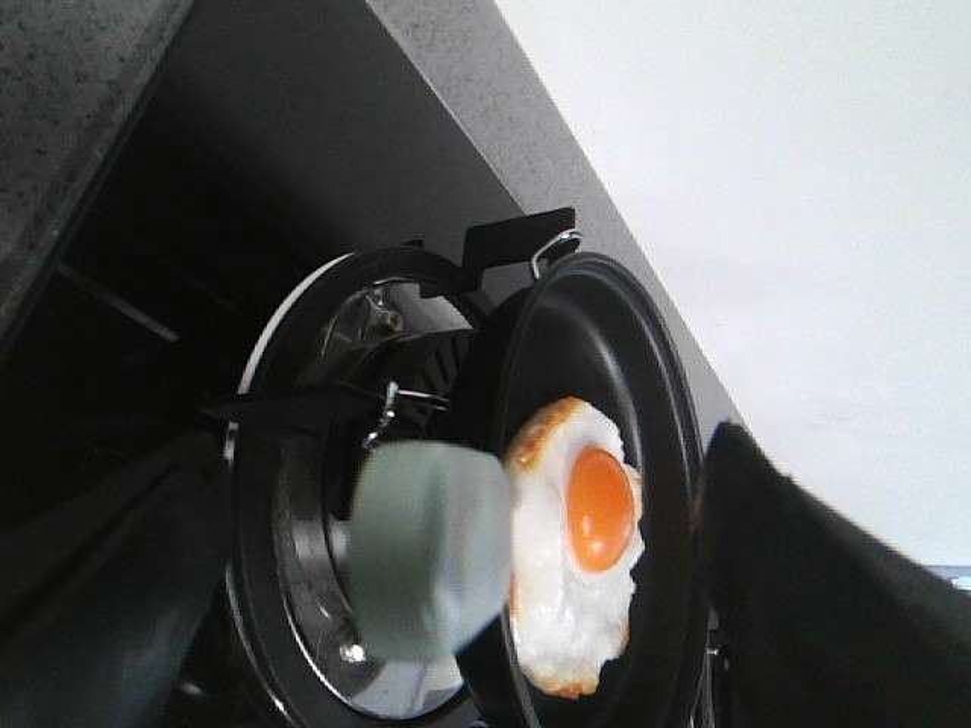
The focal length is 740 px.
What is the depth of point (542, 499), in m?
0.225
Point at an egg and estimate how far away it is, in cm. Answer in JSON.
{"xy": [578, 545], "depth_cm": 23.9}
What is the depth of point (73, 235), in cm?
18.3
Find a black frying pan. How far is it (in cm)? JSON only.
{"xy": [581, 334], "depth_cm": 28.8}
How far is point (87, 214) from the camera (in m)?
0.192
